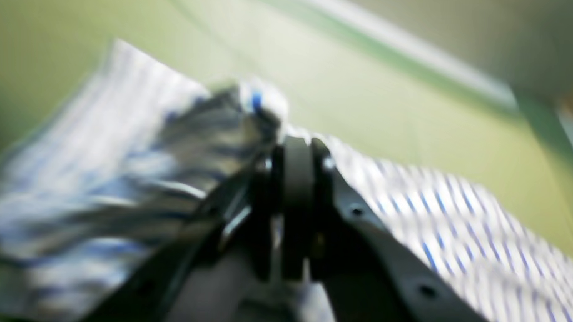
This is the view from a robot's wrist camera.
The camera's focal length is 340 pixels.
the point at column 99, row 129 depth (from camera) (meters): 0.290
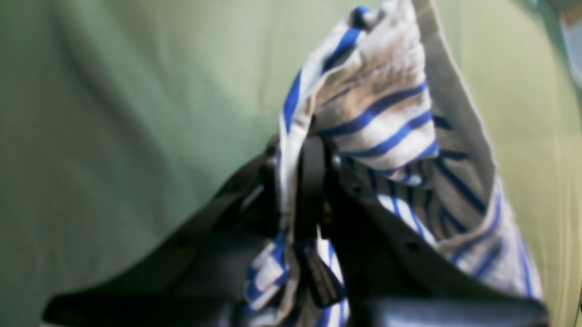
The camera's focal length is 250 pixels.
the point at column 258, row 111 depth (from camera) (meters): 0.205
